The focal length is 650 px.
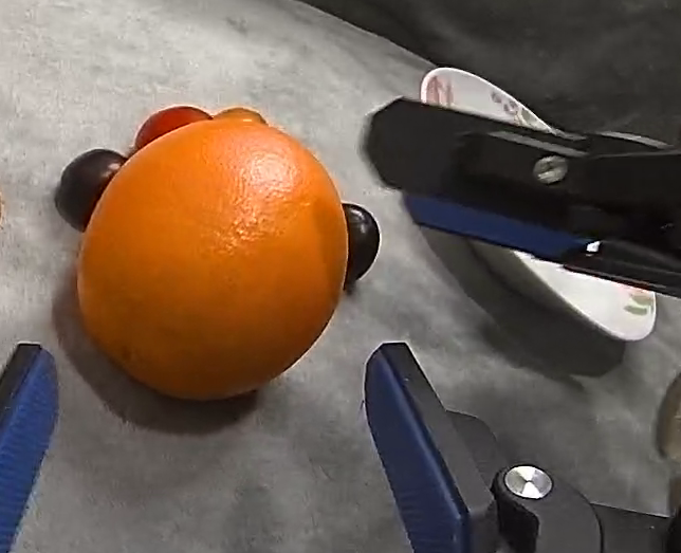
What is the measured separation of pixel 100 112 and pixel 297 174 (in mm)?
99

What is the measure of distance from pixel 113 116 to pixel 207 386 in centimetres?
11.6

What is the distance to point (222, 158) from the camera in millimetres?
141

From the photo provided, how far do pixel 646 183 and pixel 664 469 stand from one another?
0.25m

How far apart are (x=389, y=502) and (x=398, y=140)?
0.10 meters

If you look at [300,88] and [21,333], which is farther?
[300,88]

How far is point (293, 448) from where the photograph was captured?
17.4cm

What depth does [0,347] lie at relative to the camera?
13.8cm

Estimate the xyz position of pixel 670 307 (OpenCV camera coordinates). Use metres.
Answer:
(0.247, 0.029, 0.439)

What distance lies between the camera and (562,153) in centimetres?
11.6

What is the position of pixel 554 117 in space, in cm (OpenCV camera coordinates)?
(18.3, -12.5, 51.3)

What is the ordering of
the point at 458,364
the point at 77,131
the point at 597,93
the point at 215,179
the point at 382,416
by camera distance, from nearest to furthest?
the point at 382,416, the point at 215,179, the point at 77,131, the point at 458,364, the point at 597,93

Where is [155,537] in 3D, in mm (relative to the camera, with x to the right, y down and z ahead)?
(-39, 60, 135)

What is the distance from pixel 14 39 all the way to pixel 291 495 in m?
0.18

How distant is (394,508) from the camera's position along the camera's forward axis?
181mm

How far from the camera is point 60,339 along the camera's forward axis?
0.493 ft

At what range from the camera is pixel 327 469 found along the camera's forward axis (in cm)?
17.6

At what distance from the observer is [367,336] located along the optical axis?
0.732ft

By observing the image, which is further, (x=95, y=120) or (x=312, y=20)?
(x=312, y=20)

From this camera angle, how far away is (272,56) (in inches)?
11.91

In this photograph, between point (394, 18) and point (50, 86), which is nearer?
point (50, 86)

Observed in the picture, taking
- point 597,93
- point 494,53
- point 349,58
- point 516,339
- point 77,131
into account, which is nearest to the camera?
point 77,131

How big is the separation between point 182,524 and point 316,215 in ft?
0.26
